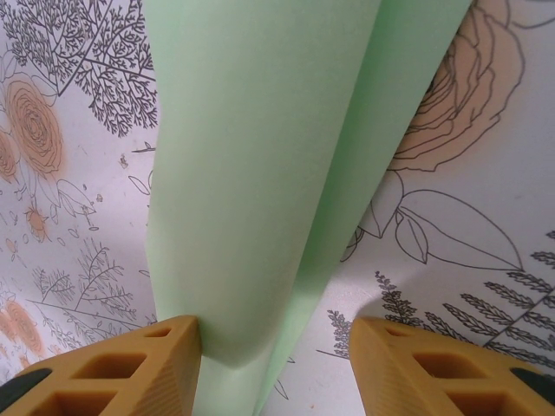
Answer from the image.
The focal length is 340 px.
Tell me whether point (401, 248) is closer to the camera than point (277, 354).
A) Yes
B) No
A) Yes

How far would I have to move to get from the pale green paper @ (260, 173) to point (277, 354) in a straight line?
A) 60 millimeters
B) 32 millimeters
A) 60 millimeters

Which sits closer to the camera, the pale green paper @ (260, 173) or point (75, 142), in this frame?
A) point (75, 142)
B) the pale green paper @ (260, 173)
B) the pale green paper @ (260, 173)

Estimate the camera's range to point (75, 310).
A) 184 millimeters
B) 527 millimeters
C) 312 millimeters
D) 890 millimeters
A) 184 millimeters

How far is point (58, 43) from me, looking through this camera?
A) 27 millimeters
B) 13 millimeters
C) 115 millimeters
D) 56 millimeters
C) 115 millimeters

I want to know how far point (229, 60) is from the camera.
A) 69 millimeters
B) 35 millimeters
A) 69 millimeters

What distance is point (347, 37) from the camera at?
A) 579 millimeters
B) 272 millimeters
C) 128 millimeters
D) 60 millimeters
D) 60 millimeters

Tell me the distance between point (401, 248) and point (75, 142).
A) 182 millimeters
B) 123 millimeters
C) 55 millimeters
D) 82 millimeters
B) 123 millimeters

